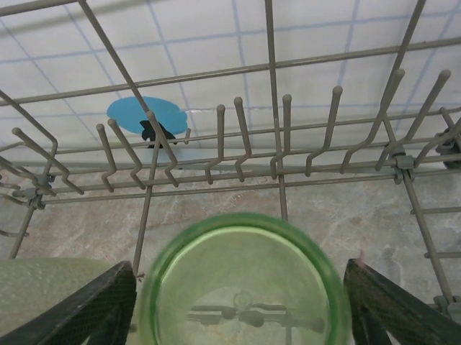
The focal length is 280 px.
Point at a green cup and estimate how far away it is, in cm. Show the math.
Location: (242, 278)
Opposite edges: (146, 278), (339, 278)
Span in the image = 339 − 146 = 193 px
True span ≈ 7.2 cm
Depth = focal length × true span / span in the image = 280 × 7.2 / 193 = 10.4 cm
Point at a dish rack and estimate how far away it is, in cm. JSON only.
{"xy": [402, 165], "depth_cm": 20.0}
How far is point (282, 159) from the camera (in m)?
0.27
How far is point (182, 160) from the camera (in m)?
0.30
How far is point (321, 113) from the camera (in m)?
0.26
